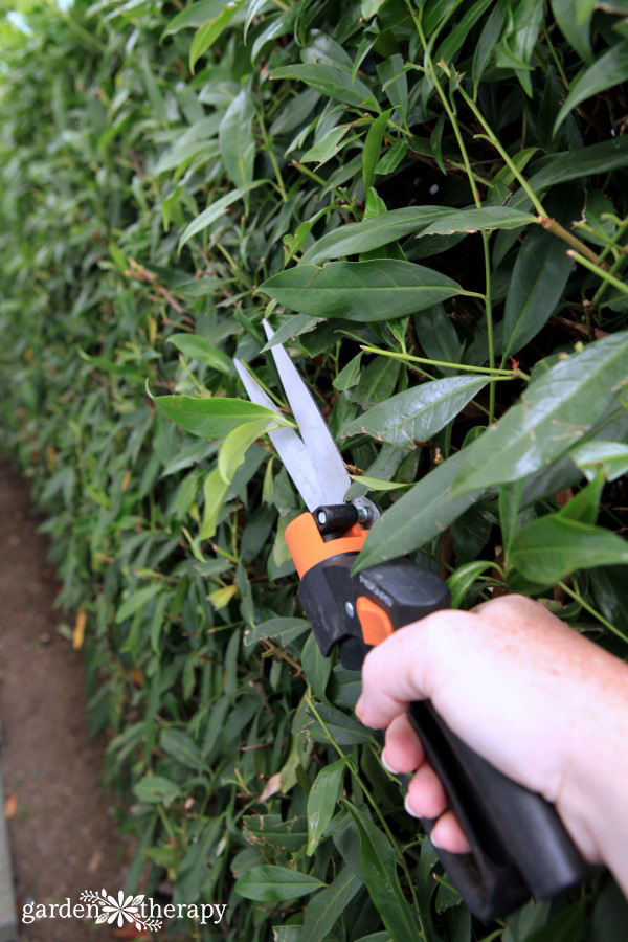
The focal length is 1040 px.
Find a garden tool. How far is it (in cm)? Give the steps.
Location: (364, 623)
Endpoints: (264, 321), (532, 895)
Size in pixels = √((532 − 264)² + (895 − 321)²) = 633 px
Real size ≈ 27.9 cm
Depth = focal length × real size ÷ size in pixels = 1040 × 27.9 ÷ 633 = 45.8 cm
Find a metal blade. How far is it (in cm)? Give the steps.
Location: (312, 429)
Endpoints: (266, 320), (341, 502)
Size in pixels = √((341 − 266)² + (502 − 320)²) = 197 px
Real size ≈ 10.7 cm
Depth = focal length × real size ÷ size in pixels = 1040 × 10.7 ÷ 197 = 56.5 cm
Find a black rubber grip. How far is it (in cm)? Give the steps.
Location: (476, 786)
Endpoints: (385, 563), (526, 899)
Size in pixels = √((526 − 385)² + (899 − 563)²) = 364 px
Real size ≈ 14.8 cm
Depth = focal length × real size ÷ size in pixels = 1040 × 14.8 ÷ 364 = 42.3 cm
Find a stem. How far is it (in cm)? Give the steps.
Location: (490, 321)
Endpoints: (484, 229), (492, 422)
Size in pixels = √((492 − 484)² + (422 − 229)²) = 193 px
Real size ≈ 9.5 cm
Depth = focal length × real size ÷ size in pixels = 1040 × 9.5 ÷ 193 = 51.2 cm
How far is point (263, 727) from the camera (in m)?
0.745
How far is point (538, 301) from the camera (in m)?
0.504
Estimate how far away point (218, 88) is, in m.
0.715
